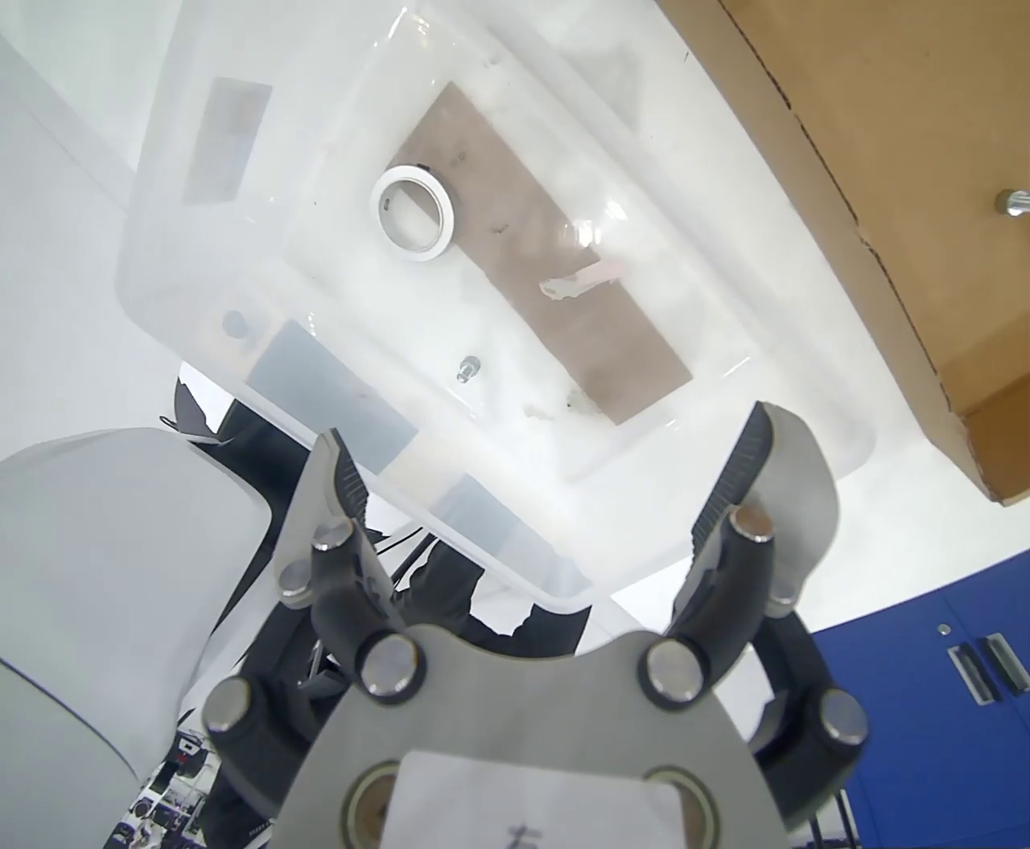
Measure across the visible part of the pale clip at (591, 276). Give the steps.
Actual span ≈ 4.7 cm
Endpoints: (545, 294), (622, 265)
Apparent span = √((622 - 545)² + (294 - 265)²) = 82 px
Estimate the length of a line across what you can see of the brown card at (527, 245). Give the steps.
Actual span ≈ 21.8 cm
Endpoints: (421, 118), (658, 400)
Apparent span = √((658 - 421)² + (400 - 118)²) = 368 px
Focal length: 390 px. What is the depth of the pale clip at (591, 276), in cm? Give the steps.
Depth = focal length · actual span / apparent span = 390 · 4.7 / 82 = 22.4 cm
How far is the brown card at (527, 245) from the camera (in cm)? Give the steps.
Depth = focal length · actual span / apparent span = 390 · 21.8 / 368 = 23.1 cm
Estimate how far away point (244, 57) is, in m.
0.136
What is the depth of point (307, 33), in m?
0.168
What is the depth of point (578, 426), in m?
0.281
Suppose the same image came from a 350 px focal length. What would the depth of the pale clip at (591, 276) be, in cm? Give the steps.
Depth = focal length · actual span / apparent span = 350 · 4.7 / 82 = 20.1 cm
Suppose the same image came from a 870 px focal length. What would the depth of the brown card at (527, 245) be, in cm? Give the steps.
Depth = focal length · actual span / apparent span = 870 · 21.8 / 368 = 51.5 cm
